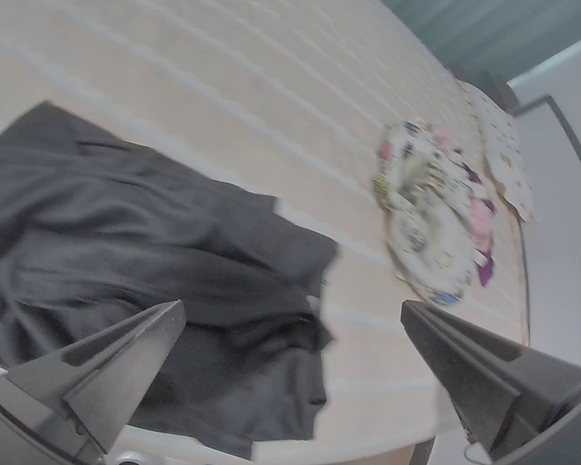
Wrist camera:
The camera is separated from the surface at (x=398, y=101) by 0.438 m.
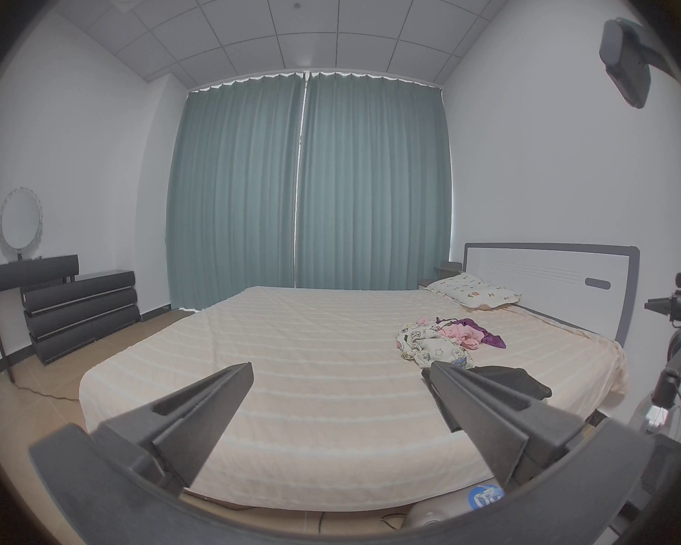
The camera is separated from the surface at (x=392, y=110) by 1.766 m.
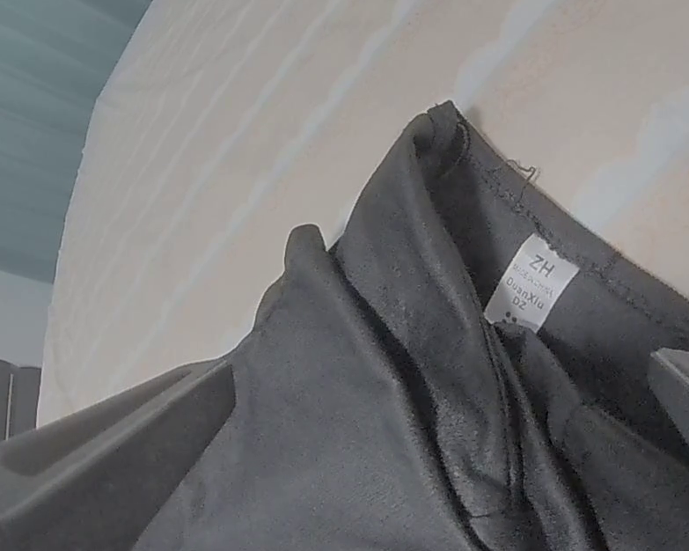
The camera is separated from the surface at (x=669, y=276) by 0.101 m.
